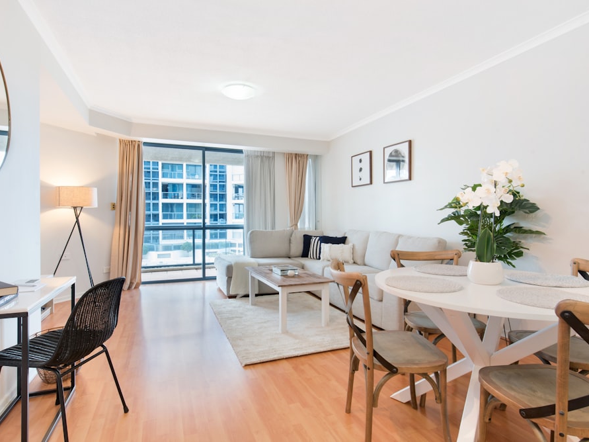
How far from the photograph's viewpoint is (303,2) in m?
2.16

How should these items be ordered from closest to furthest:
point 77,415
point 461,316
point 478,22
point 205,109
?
point 461,316 → point 77,415 → point 478,22 → point 205,109

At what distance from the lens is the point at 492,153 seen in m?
3.08

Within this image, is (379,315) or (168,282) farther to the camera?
(168,282)

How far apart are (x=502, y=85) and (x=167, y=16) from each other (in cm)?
287

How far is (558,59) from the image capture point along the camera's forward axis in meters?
2.56

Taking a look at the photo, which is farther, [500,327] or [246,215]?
[246,215]

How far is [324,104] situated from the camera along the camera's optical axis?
13.8ft

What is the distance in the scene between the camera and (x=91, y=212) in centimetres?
474

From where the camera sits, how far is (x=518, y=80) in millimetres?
2841

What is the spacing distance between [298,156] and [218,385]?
4587mm

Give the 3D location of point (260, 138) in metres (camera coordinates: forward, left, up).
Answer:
(5.58, 0.60, 1.42)

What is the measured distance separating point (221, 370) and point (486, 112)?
3.29m

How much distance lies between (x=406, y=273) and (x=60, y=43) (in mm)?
3197

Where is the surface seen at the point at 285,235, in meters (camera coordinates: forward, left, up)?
(5.45, 0.16, -0.25)

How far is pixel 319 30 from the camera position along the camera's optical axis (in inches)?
97.6

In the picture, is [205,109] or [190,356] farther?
[205,109]

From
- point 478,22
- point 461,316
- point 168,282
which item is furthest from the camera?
point 168,282

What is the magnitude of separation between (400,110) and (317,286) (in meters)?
2.54

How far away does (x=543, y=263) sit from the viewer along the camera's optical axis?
106 inches

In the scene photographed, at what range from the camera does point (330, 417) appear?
73.5 inches

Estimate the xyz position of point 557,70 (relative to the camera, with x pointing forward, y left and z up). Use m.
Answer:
(2.58, -2.05, 1.17)

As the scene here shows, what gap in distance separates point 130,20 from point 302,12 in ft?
4.10
